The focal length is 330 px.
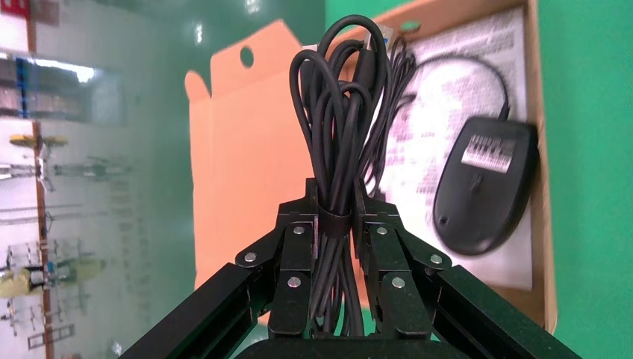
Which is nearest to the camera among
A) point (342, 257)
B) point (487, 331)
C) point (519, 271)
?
point (487, 331)

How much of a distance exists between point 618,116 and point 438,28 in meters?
0.131

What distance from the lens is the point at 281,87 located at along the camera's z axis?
0.368m

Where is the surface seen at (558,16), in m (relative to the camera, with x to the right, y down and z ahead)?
(0.154, -0.106, 0.206)

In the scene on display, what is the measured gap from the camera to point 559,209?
21.9cm

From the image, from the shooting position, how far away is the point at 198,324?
0.266 ft

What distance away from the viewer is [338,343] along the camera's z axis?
0.228 feet

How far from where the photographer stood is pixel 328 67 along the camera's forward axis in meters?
0.134

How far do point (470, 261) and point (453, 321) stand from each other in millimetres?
181

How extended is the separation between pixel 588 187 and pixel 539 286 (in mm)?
75

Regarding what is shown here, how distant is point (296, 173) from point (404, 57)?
0.166 m

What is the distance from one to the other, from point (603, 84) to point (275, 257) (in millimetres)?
224

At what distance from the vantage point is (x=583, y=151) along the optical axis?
208mm

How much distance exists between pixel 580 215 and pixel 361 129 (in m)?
0.175

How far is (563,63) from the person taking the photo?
0.679 ft

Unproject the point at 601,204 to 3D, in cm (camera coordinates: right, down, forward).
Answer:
(18.2, 1.4, 20.6)

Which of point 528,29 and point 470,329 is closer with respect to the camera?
point 470,329

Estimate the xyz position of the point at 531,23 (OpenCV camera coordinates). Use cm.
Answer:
(14.0, -10.4, 21.0)

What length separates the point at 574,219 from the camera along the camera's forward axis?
0.705 ft

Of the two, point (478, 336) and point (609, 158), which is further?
point (609, 158)

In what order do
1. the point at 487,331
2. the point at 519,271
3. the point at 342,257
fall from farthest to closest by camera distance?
the point at 519,271 > the point at 342,257 > the point at 487,331

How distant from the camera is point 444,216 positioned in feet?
0.825
